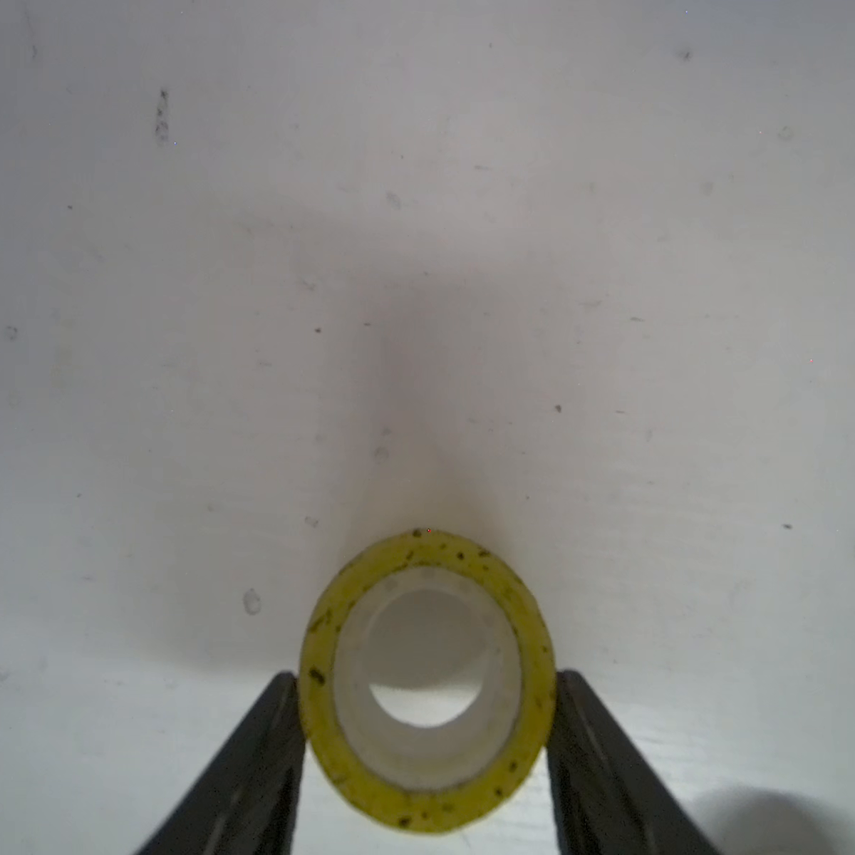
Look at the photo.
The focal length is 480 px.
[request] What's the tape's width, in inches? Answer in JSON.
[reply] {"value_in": 1.9}
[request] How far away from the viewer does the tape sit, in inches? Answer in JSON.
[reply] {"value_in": 3.5}
